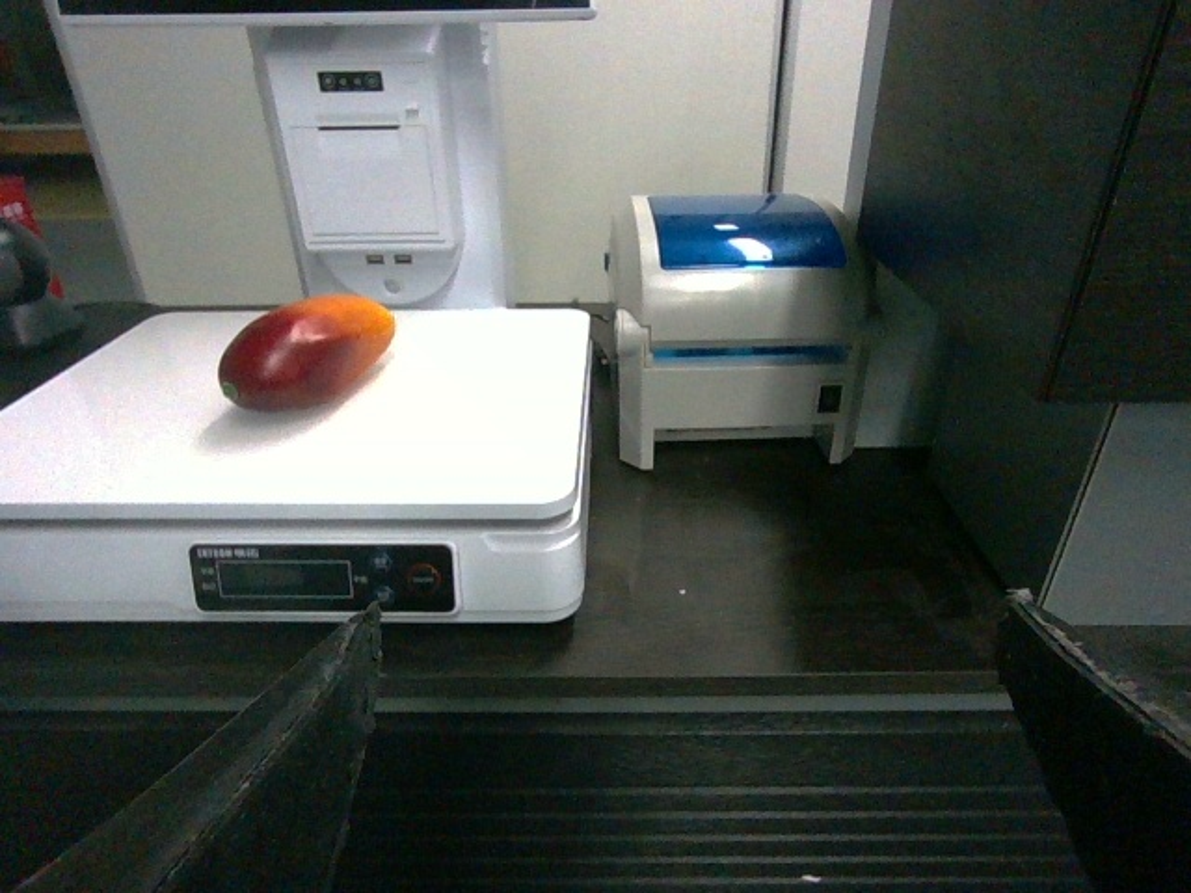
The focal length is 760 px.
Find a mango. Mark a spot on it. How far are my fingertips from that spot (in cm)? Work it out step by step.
Where the fingertips would meet: pixel (681, 632), depth ≈ 10.1 cm
Mango: pixel (302, 352), depth ≈ 41.7 cm
Ahead = object depth − fingertip depth = 41.7 − 10.1 = 31.6 cm
Right of the fingertips ≈ -18.2 cm
Down from the fingertips ≈ -8.4 cm
Distance = √(ahead² + right² + down²) = √(31.6² + (-18.2)² + (-8.4)²) = 37.4 cm
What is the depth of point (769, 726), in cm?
40.1
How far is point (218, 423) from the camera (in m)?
0.431
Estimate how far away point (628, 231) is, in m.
0.530
